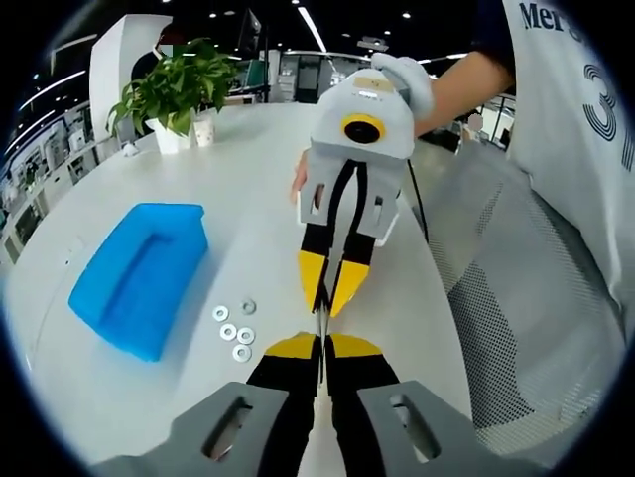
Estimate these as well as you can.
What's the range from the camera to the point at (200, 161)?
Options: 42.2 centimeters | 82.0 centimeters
42.2 centimeters
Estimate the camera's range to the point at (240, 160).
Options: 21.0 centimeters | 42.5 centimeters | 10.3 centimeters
42.5 centimeters
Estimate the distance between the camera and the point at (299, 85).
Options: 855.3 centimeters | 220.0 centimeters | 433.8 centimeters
433.8 centimeters
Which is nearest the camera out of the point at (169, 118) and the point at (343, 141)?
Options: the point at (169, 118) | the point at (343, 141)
the point at (343, 141)
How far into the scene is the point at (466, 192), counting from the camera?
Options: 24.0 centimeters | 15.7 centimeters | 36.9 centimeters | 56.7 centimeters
24.0 centimeters
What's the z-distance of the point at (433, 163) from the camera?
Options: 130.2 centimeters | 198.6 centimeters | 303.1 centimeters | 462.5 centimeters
303.1 centimeters
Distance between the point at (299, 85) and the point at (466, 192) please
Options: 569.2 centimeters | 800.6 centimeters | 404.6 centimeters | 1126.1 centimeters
569.2 centimeters
